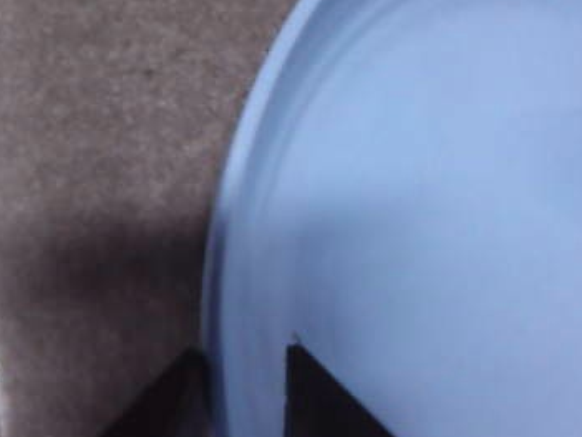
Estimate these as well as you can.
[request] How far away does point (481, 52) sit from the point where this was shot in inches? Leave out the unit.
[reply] 6
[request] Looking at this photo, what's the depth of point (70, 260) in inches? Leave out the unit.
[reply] 6
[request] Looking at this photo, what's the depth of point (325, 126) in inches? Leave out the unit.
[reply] 6
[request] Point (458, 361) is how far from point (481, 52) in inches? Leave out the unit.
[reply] 3
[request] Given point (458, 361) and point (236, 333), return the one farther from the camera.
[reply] point (458, 361)
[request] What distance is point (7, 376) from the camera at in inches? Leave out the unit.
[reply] 5
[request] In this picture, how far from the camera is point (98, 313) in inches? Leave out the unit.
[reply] 6
